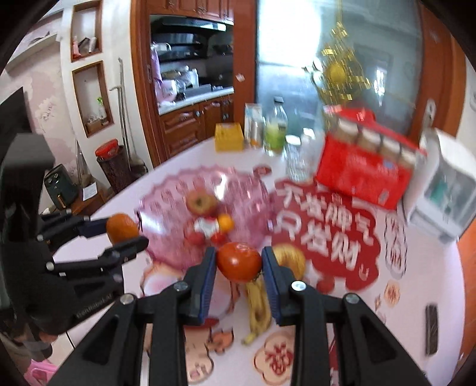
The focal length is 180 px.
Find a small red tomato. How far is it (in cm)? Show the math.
Location: (194, 237)
Endpoints: (186, 236), (205, 240)
Span in pixels = √((205 − 186)² + (240 − 236)²) = 19 px
Real span ≈ 3.7 cm
Depth = focal length × real span ÷ span in pixels = 180 × 3.7 ÷ 19 = 35.1 cm
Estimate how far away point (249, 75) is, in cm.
56.0
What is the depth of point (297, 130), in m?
0.595
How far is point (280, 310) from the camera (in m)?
0.064
